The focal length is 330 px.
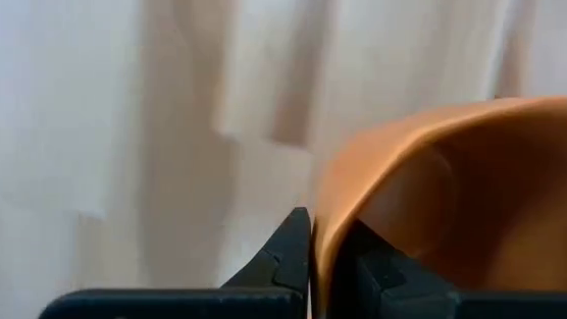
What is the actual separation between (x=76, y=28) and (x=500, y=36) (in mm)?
194

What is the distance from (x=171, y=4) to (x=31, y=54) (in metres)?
0.063

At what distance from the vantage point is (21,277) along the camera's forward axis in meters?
0.153

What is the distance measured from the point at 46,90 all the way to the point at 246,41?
0.089 metres

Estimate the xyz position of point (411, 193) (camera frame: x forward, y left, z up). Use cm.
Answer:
(14.5, -5.7, -1.5)

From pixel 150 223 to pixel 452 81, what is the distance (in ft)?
0.524

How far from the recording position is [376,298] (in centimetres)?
6.0

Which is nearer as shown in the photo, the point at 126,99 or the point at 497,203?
the point at 497,203

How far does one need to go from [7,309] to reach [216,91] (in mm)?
140

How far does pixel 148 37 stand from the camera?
0.476 feet

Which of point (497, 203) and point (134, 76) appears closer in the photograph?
point (497, 203)

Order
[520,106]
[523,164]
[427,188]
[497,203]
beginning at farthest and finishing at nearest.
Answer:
1. [427,188]
2. [497,203]
3. [523,164]
4. [520,106]

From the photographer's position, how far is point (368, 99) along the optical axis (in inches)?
6.15

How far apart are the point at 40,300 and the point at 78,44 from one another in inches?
4.66

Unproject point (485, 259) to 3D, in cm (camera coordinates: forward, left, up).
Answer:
(12.0, -7.6, -3.7)

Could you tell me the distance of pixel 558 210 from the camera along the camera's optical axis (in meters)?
0.096

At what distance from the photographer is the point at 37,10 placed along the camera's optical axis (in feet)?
0.461

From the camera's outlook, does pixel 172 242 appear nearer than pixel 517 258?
No

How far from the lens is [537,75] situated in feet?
0.531

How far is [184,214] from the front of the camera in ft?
0.510

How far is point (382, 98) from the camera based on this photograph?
0.514 ft

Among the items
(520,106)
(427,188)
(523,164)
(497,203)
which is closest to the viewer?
(520,106)

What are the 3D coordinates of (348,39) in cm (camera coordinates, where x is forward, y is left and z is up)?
(15.2, -3.0, 5.5)
